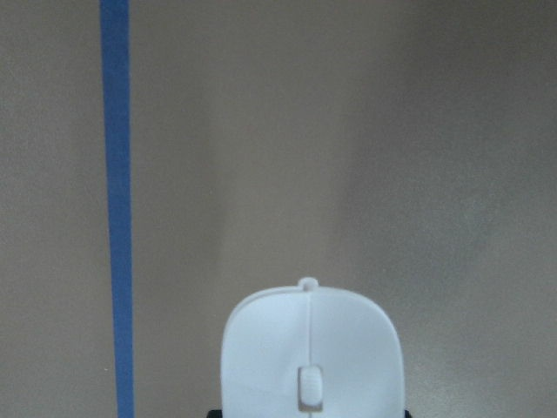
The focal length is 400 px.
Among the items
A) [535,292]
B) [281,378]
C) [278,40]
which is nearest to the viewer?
[281,378]

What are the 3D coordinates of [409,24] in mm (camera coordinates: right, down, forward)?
(52, -73, 159)

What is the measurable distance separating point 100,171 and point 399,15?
0.461 ft

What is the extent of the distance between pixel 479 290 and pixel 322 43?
163 mm

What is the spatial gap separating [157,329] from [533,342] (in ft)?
0.753

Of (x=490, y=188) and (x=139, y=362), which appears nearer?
(x=490, y=188)

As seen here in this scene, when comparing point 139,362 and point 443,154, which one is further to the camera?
point 139,362

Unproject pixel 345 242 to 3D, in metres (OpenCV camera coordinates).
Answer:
(0.034, 0.016, 0.208)

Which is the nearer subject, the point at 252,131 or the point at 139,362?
the point at 252,131

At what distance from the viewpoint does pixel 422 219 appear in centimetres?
20.5

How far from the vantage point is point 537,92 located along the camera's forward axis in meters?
0.176

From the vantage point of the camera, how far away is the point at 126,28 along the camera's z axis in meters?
0.151

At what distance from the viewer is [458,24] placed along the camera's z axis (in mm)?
161

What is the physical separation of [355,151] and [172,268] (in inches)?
4.24

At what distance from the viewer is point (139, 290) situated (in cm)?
21.1

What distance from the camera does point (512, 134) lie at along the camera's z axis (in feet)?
0.607

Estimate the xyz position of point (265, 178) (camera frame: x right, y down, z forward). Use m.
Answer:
(-0.006, -0.015, 0.187)

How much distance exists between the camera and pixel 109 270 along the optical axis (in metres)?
0.204

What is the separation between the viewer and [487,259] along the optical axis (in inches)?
8.63

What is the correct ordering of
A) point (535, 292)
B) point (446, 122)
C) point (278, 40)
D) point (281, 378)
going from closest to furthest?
point (281, 378) → point (278, 40) → point (446, 122) → point (535, 292)

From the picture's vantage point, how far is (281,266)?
21.2cm

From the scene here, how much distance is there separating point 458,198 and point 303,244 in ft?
0.262

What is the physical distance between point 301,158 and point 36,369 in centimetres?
19.4
